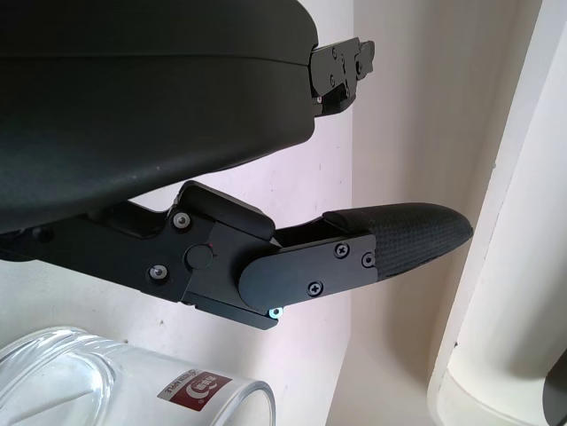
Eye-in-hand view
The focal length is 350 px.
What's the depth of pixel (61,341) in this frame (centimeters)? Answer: The depth is 14.5 cm.
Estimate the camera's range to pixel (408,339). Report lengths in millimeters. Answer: Depth: 879 mm.
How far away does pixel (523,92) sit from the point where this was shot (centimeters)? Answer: Roughly 39.7 cm from the viewpoint.
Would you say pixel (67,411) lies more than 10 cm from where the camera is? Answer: Yes
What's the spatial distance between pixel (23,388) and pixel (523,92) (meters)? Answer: About 0.503 m.
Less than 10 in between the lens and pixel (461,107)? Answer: No
